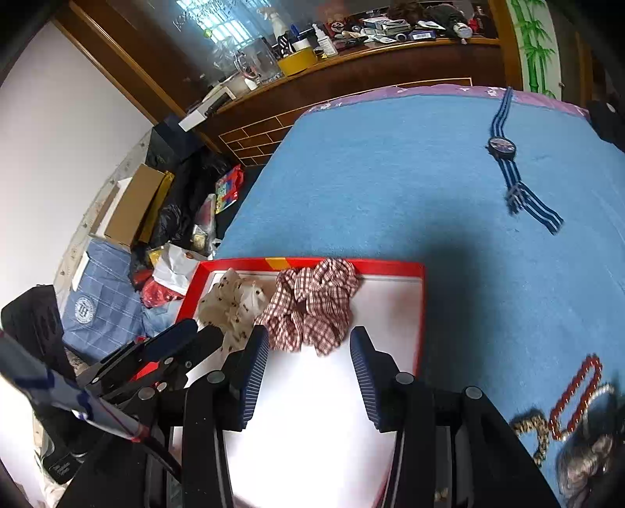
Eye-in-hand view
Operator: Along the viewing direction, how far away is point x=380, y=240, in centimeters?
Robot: 22.7 cm
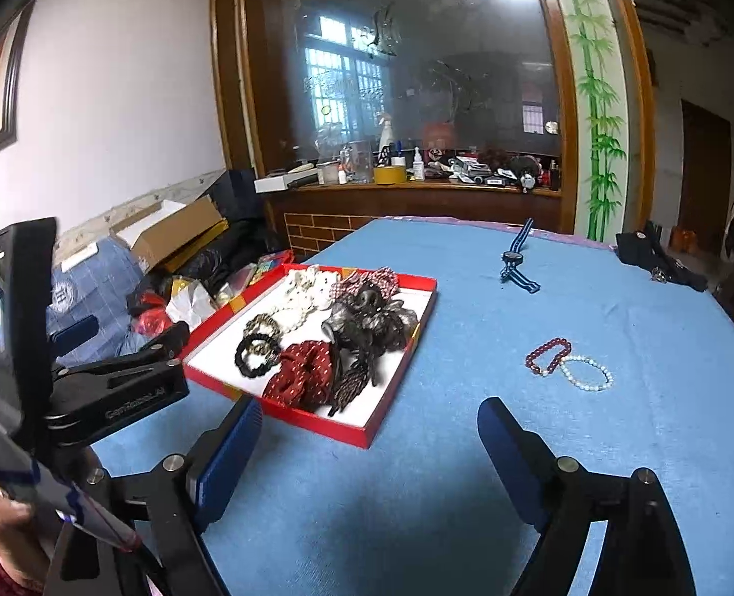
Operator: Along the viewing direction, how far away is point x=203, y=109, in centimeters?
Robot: 128.3 cm
